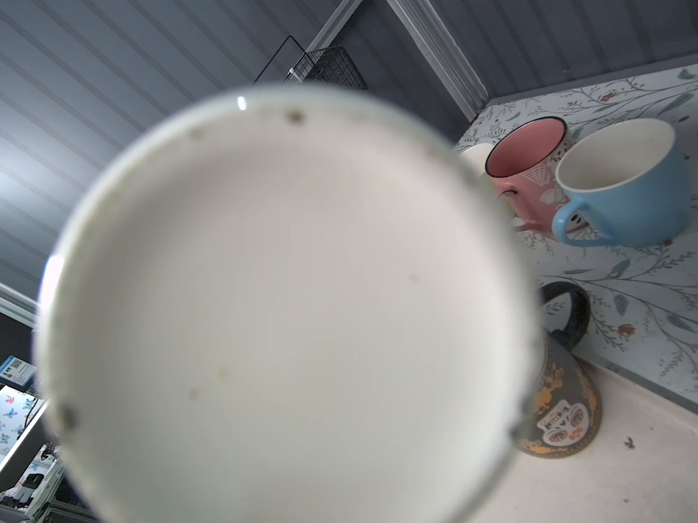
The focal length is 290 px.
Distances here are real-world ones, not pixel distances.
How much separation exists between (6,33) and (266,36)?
464 mm

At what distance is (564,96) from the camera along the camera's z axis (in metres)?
0.568

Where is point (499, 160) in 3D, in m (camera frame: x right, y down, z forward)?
(0.197, -0.129, 0.426)

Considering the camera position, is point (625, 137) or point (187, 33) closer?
point (625, 137)

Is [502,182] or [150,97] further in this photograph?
[150,97]

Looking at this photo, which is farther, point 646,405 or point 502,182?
point 502,182

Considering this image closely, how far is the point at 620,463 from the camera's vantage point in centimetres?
27.8

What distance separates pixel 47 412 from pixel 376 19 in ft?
2.664

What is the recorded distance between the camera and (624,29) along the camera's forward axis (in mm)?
495

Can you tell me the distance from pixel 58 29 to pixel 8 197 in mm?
322

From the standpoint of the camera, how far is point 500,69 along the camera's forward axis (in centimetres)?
68.6

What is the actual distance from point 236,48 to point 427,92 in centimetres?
45.9

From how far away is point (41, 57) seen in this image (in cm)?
45.6

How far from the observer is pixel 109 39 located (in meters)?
0.485

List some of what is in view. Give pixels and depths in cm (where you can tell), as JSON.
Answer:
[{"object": "pink mug", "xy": [530, 167]}, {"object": "dark mug", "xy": [561, 407], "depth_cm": 26.2}, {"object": "blue mug", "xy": [630, 189], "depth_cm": 29.9}, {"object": "white mug", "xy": [289, 308]}]

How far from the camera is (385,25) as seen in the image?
668 mm

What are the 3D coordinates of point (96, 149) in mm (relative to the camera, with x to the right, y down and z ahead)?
(-516, -215, 525)

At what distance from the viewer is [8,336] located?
595mm
